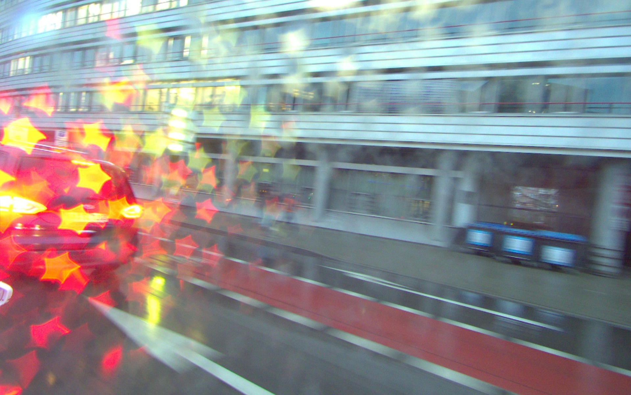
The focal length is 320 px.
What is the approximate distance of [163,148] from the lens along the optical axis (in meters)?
16.0

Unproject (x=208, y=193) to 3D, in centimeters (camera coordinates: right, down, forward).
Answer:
(-690, -77, 2060)

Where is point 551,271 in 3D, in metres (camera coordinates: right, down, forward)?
(8.66, 2.31, 11.97)

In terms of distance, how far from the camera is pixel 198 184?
56.3 feet

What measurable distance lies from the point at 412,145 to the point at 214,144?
10.2 metres

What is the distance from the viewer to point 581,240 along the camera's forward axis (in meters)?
11.6

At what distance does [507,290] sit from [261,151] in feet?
48.3

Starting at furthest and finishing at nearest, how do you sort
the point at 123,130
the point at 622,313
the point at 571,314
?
the point at 123,130 → the point at 622,313 → the point at 571,314

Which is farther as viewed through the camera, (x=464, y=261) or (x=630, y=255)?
(x=630, y=255)

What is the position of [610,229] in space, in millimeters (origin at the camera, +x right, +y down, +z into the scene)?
(11025, 828, 12173)

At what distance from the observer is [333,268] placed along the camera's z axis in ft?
56.3

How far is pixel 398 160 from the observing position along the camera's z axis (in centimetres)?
1614

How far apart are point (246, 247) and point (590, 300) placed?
15.5 meters

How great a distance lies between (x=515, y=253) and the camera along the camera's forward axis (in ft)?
40.5

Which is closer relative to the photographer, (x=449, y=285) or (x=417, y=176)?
(x=449, y=285)

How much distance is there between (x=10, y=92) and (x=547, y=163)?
34.9 metres

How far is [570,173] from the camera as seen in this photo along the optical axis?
16.2 m

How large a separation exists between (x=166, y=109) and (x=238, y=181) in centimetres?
571

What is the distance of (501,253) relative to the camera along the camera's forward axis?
41.3ft

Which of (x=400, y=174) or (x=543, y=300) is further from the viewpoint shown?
(x=400, y=174)

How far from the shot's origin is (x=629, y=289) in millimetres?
10212

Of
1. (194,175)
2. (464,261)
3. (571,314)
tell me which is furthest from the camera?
(194,175)

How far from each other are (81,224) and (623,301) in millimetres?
12040
